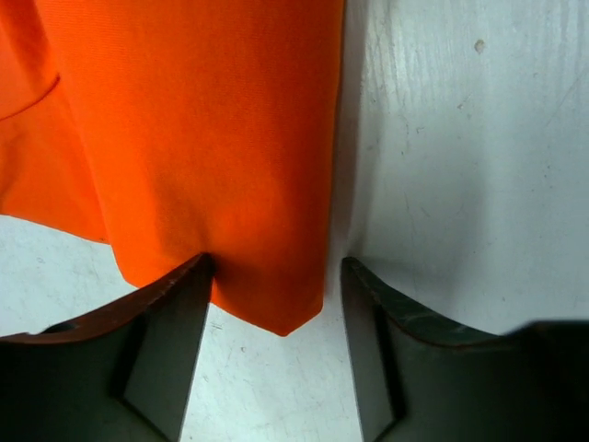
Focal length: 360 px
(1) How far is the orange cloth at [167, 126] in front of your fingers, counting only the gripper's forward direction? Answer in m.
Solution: approx. 0.017 m
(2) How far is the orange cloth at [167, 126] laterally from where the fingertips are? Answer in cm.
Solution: left: 3.4 cm
